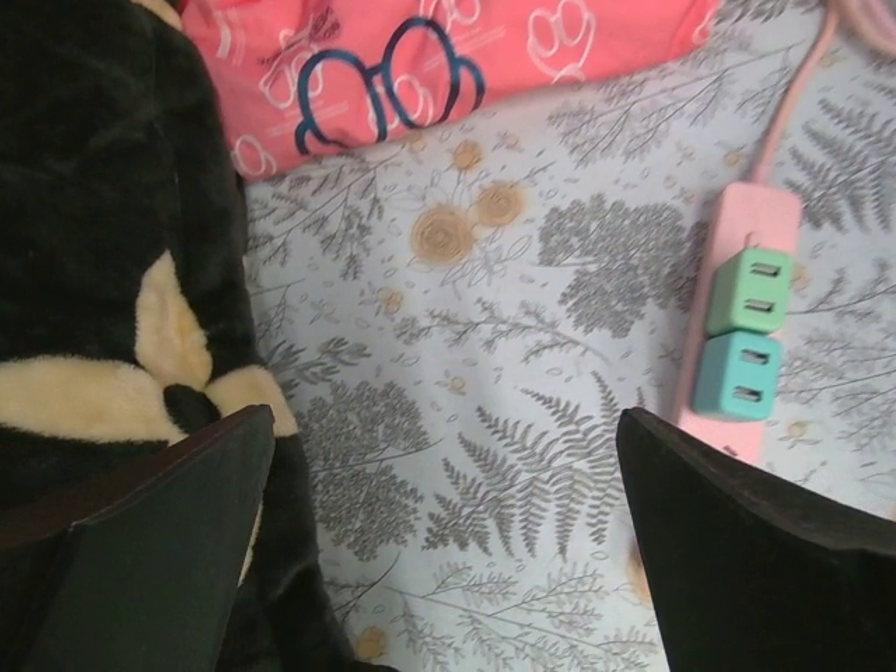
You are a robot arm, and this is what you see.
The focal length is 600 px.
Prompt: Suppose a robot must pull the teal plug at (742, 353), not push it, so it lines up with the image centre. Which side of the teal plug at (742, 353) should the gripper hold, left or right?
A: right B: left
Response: B: left

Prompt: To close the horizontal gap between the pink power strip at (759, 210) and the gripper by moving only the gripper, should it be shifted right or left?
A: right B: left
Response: A: right

